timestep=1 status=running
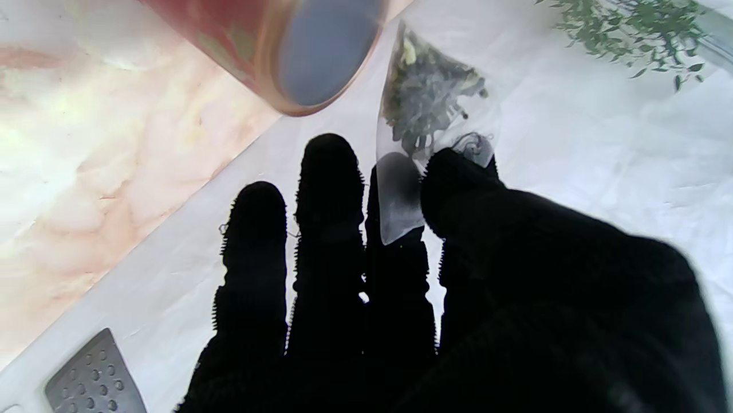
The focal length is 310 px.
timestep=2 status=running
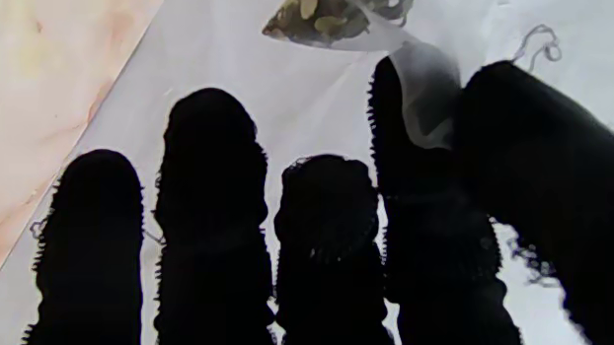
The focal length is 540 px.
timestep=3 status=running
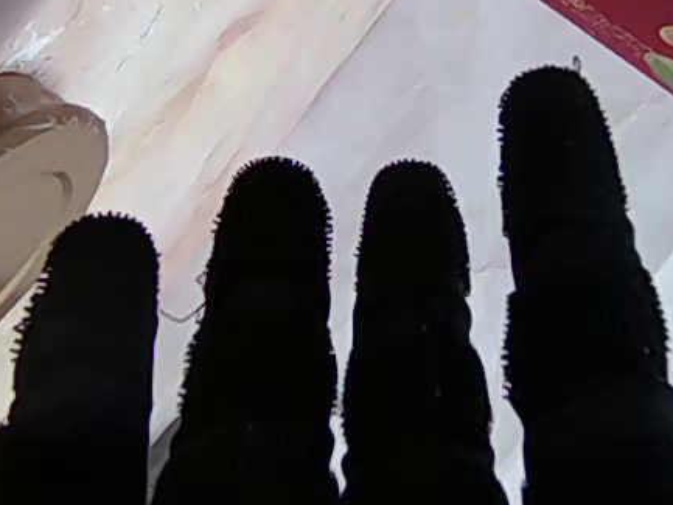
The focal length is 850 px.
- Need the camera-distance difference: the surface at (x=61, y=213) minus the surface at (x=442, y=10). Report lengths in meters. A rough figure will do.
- About -0.34 meters.
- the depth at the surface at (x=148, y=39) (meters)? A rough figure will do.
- About 0.25 meters.
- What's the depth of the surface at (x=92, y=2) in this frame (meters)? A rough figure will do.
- About 0.20 meters.
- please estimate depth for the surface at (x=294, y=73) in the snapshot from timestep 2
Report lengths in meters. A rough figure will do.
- About 0.40 meters.
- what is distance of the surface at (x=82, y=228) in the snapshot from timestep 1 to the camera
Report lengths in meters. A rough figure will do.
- About 0.32 meters.
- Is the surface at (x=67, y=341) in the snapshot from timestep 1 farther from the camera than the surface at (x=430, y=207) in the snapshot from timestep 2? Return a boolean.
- True
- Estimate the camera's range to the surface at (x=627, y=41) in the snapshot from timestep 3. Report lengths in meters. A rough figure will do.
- About 0.26 meters.
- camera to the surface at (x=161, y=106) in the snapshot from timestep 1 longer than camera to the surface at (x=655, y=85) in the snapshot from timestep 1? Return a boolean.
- False
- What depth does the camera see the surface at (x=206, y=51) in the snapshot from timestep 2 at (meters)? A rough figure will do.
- About 0.43 meters.
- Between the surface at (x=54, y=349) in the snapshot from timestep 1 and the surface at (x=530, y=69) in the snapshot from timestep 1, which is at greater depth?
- The surface at (x=530, y=69) in the snapshot from timestep 1.
